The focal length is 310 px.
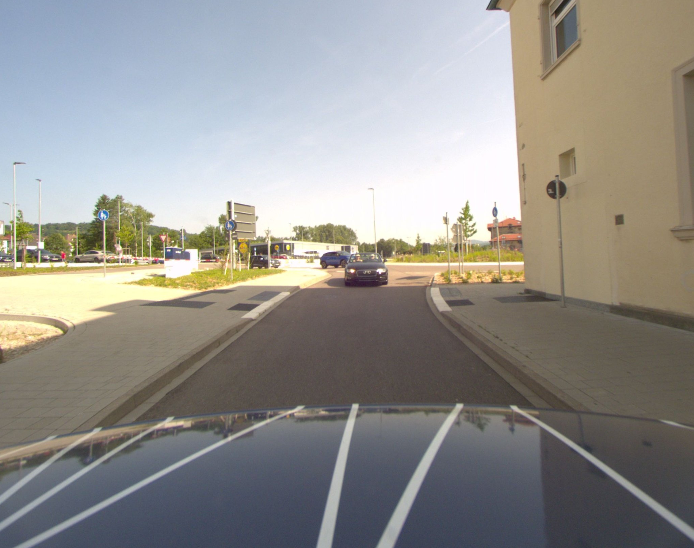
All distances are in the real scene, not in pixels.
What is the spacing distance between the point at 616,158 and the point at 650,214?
1193 mm

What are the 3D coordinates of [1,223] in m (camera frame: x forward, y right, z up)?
(19.29, -21.06, 3.14)

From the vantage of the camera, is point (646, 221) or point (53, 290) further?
point (53, 290)

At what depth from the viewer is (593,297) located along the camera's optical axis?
236 inches

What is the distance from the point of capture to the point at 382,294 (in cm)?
1104

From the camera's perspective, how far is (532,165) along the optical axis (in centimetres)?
765

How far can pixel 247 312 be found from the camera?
8.24 metres

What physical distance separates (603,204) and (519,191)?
2.95 meters

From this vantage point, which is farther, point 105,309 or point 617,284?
point 105,309

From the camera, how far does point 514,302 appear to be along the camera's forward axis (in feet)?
26.6

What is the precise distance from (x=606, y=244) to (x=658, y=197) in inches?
46.8

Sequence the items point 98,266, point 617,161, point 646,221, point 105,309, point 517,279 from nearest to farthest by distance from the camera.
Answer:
1. point 646,221
2. point 617,161
3. point 105,309
4. point 517,279
5. point 98,266

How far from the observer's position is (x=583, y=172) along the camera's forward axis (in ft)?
19.4

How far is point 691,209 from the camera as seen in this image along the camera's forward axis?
4.09 m

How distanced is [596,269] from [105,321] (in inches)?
399

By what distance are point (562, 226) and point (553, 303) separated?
1833 millimetres

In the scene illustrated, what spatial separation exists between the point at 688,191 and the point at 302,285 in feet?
37.4

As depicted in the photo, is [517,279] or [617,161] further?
[517,279]

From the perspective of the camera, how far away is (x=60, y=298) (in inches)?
342

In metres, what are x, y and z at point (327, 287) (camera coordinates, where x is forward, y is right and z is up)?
(13.44, -0.84, -0.54)

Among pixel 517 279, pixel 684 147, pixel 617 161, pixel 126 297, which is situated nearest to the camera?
pixel 684 147

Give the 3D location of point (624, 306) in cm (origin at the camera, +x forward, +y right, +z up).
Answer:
(530, 485, -56)

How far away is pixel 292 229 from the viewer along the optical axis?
6927 centimetres
